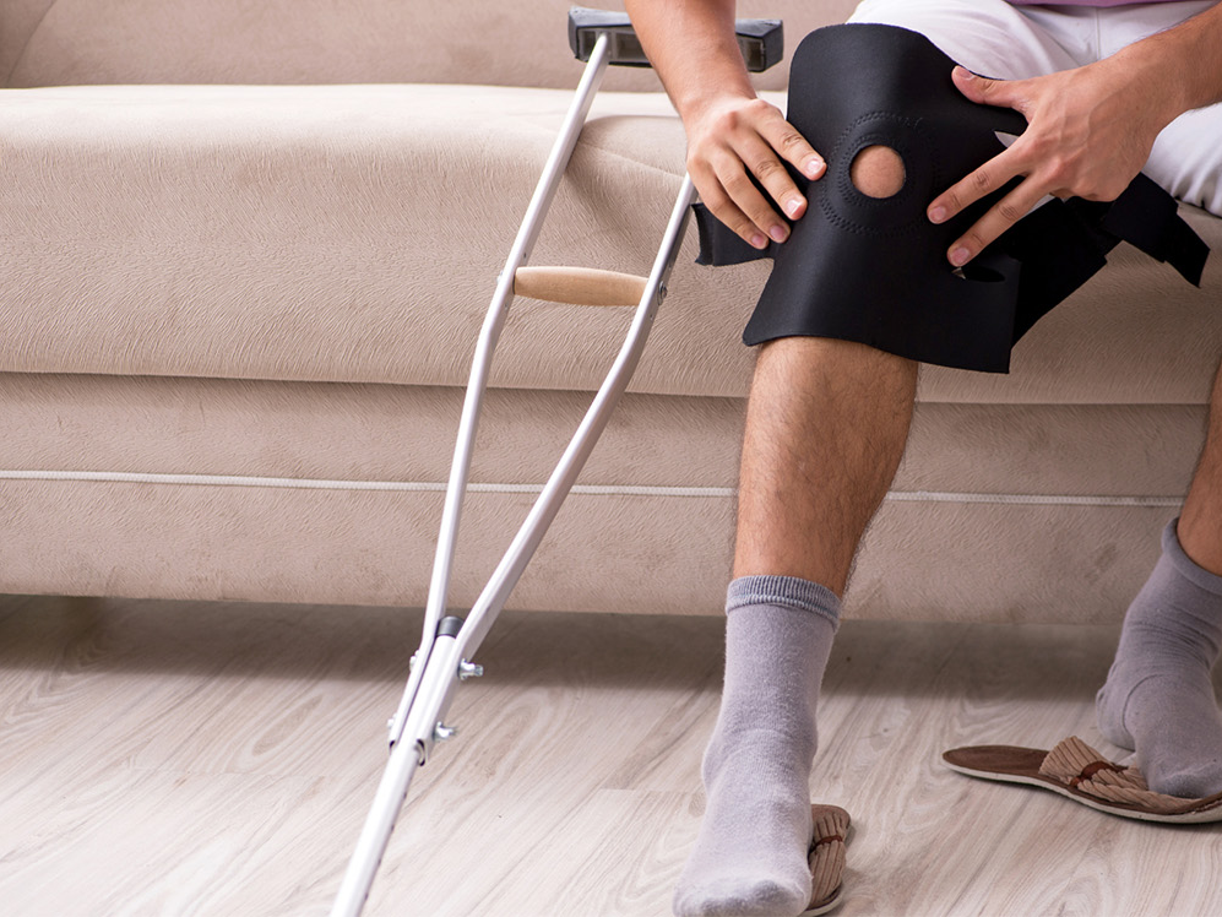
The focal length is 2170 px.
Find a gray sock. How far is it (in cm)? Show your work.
Pixel: (1177, 681)
Opposite edges: (1169, 522), (1180, 793)
Apparent size = sqrt((1180 - 1169)**2 + (793 - 522)**2) = 271 px
Actual size ~ 19.4 cm
Distance = focal length * actual size / apparent size = 2170 * 19.4 / 271 = 155.3 cm
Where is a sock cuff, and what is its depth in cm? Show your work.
Pixel: (783, 595)
Opposite edges: (727, 586), (838, 603)
Apparent size = sqrt((838 - 727)**2 + (603 - 586)**2) = 112 px
Actual size ~ 7.2 cm
Distance = focal length * actual size / apparent size = 2170 * 7.2 / 112 = 139.5 cm
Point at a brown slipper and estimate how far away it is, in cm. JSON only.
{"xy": [1103, 782], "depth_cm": 150.3}
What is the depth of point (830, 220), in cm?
137.0
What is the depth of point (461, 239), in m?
1.636
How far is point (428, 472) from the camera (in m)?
1.699
